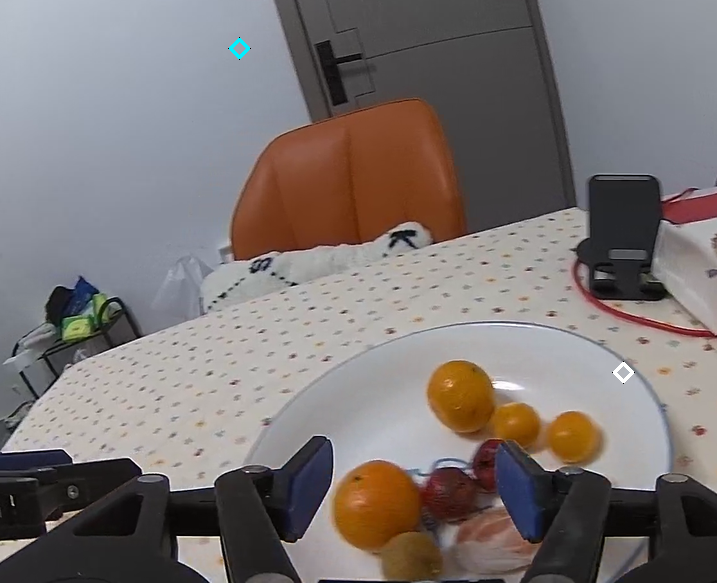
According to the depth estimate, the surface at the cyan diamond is 152 cm from the camera.
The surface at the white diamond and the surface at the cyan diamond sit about 169 cm from each other.
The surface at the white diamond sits 21 cm from the camera.
